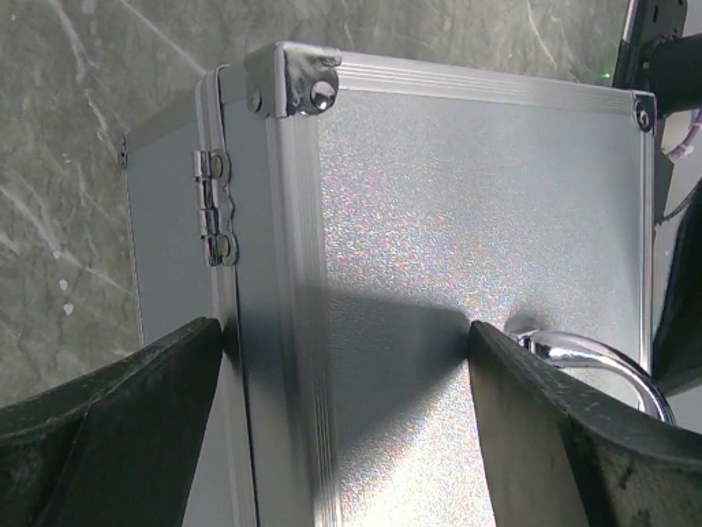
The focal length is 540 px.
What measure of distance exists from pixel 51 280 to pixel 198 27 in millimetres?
136

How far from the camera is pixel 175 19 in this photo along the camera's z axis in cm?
25.3

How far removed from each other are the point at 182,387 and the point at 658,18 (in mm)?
540

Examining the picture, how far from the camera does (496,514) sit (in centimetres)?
12.6

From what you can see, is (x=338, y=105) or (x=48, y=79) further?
(x=48, y=79)

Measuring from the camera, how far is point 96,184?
0.782 feet

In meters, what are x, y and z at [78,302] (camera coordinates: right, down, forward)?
(-0.120, 0.017, 0.237)

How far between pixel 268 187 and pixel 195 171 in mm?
36

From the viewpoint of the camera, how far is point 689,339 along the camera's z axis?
202 mm

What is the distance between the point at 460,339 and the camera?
0.149 meters

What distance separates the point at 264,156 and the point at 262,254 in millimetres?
23

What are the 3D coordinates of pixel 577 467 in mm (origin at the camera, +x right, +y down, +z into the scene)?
(35, 31, 80)

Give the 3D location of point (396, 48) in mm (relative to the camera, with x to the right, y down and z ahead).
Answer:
(28, -131, 327)

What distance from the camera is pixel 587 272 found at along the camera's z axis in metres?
0.175

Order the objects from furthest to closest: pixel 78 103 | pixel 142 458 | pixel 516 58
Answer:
pixel 516 58
pixel 78 103
pixel 142 458

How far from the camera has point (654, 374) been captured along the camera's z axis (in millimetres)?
210

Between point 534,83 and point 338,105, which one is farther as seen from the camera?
point 534,83

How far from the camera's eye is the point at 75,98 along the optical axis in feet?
0.760

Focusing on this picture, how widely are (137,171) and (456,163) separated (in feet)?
0.463

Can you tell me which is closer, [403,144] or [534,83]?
[403,144]

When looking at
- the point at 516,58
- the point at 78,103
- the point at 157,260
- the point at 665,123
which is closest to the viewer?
the point at 157,260

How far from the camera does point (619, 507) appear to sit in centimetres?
6.9

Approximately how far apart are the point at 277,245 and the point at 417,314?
4.3 centimetres
